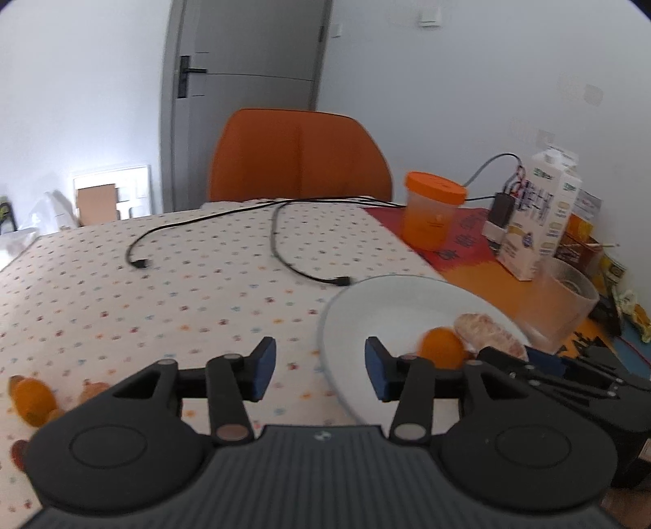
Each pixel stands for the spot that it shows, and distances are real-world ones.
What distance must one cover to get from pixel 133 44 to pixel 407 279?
1681 millimetres

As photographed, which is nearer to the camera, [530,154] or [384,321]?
[384,321]

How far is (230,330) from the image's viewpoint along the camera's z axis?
0.27 meters

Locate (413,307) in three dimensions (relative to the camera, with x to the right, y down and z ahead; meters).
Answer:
(0.095, 0.037, 0.304)

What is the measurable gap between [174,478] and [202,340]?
0.734 ft

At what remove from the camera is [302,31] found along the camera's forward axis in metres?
1.31

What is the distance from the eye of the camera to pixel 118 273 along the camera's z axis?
306mm

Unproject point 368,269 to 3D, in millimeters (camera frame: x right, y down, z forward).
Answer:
(60, -3, 389)

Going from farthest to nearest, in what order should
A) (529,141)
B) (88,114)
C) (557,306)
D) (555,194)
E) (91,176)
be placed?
(91,176) → (88,114) → (529,141) → (555,194) → (557,306)

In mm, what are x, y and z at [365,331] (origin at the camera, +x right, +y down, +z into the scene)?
(39, 54, 270)

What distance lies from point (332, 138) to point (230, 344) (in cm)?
65.8

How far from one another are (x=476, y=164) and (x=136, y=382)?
990 millimetres

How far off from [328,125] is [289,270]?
1.815 feet

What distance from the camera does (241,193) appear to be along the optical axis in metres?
0.64

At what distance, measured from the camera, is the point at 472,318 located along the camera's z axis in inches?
8.94

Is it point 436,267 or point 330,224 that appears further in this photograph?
point 330,224

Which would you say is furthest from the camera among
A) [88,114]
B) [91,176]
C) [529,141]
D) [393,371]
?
[91,176]

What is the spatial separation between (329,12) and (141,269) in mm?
1799

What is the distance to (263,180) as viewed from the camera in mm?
682

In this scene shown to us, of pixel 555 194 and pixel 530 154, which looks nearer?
pixel 555 194

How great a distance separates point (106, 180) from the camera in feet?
4.16

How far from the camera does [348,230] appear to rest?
0.48 metres

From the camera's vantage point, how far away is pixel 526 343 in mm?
241
